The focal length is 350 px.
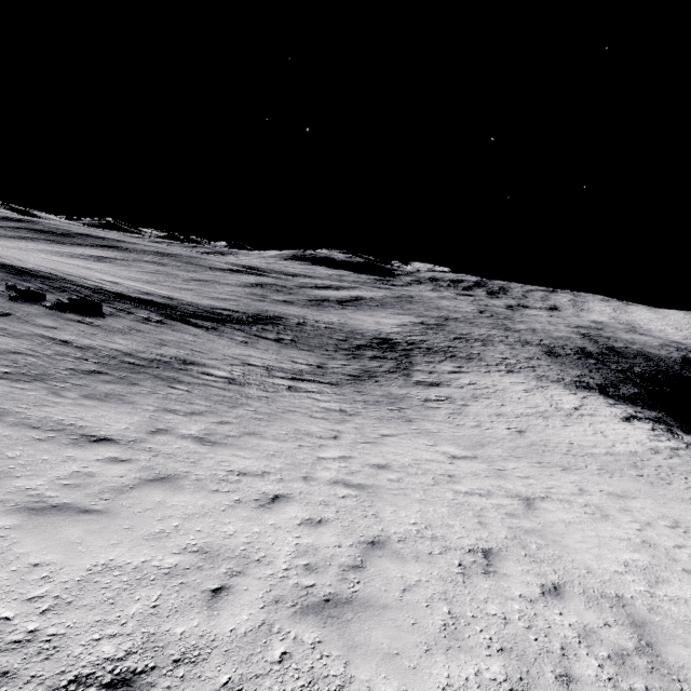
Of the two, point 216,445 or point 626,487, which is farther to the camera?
point 626,487

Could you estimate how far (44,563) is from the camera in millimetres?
3965

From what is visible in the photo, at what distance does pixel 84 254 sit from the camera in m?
64.6

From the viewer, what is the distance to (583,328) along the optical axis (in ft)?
248

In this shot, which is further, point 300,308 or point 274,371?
point 300,308

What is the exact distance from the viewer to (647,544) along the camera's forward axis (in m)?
8.12

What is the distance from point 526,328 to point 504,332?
305 inches

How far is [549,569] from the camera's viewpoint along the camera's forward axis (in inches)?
250

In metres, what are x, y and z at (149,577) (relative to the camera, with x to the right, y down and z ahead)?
(-2.35, 2.78, 4.15)

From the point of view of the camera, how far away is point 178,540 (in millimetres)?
4953

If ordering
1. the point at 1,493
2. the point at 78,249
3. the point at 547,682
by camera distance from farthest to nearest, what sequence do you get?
the point at 78,249
the point at 1,493
the point at 547,682

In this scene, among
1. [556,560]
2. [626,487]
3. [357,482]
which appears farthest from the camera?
[626,487]

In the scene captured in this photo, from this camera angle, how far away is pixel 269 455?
9.31 meters

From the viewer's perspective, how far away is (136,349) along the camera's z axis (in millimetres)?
17266

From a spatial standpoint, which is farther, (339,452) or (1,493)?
(339,452)

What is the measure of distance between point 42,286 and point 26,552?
2466 centimetres

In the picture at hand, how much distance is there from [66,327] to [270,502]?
16078mm

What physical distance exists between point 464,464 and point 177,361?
14.3 metres

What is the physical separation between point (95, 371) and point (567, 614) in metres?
14.3

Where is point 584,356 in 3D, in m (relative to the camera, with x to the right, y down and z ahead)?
(33.72, 1.60, 48.72)

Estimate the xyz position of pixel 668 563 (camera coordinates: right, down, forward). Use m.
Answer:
(6.91, 4.65, 7.39)

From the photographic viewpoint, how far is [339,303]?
6475 cm

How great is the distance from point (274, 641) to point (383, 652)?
1211 mm
